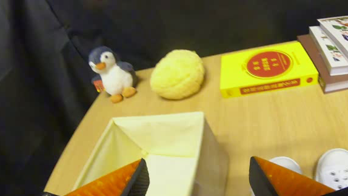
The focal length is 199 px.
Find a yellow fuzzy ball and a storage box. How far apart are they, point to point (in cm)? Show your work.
Yellow fuzzy ball: pixel (177, 74), depth ≈ 54.1 cm
Storage box: pixel (165, 185), depth ≈ 35.3 cm
Offset in the image plane ≈ 26.6 cm
Depth offset = 54.1 − 35.3 = 18.8 cm
Total distance = √(offset in the image plane² + depth offset²) = √(26.6² + 18.8²) = 32.6 cm
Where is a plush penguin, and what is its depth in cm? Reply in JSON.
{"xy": [112, 74], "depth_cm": 67.1}
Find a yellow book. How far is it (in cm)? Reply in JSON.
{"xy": [267, 68], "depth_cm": 53.2}
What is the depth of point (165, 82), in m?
0.550
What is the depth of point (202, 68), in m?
0.584
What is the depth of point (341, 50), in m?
0.433
